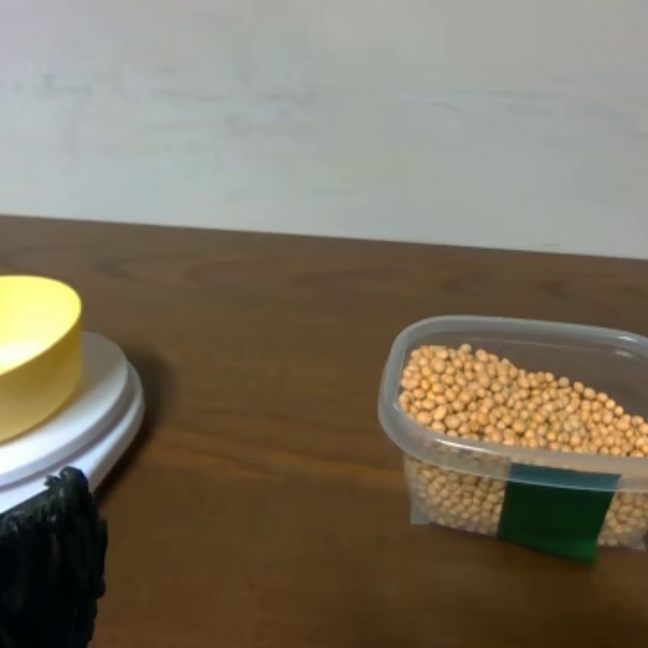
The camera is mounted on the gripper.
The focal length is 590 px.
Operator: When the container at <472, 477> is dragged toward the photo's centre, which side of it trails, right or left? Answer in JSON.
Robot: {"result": "right"}
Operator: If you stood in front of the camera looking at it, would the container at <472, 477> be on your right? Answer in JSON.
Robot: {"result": "no"}
